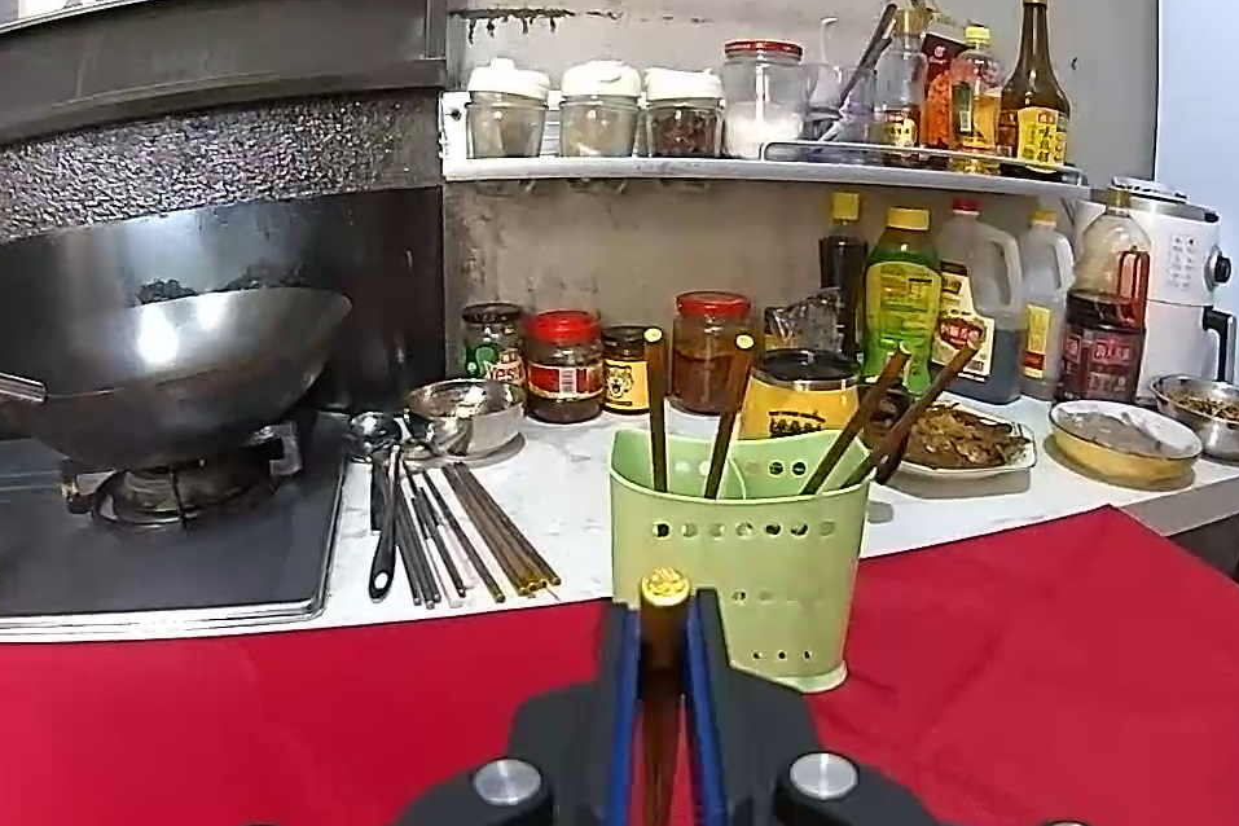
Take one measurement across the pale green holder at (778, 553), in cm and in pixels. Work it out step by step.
Real size ≈ 13.2 cm
Opposite edges: (613, 558), (856, 563)
Apparent size = √((856 − 613)² + (563 − 558)²) = 243 px
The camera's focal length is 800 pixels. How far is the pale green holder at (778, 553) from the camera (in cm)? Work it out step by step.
Distance from the camera = focal length × real size ÷ apparent size = 800 × 13.2 ÷ 243 = 43.5 cm
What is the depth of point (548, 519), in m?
0.659
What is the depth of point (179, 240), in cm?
75.1
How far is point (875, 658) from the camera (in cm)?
47.3
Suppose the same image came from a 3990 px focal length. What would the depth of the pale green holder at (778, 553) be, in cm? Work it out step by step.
Distance from the camera = focal length × real size ÷ apparent size = 3990 × 13.2 ÷ 243 = 216.7 cm
